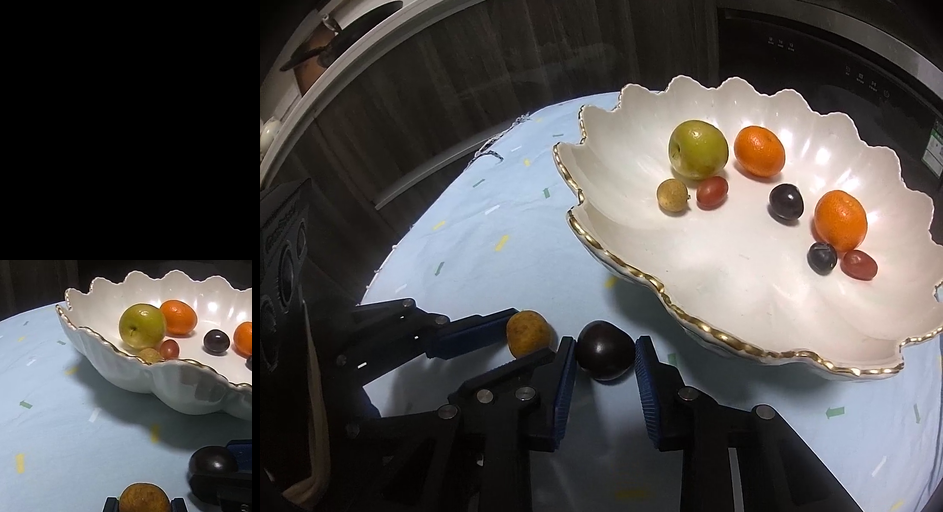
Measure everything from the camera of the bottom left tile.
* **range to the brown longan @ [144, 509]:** 10 cm
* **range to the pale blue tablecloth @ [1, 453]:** 15 cm
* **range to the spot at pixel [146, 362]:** 12 cm
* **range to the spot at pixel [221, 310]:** 30 cm
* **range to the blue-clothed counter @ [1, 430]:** 16 cm
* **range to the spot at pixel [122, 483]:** 13 cm
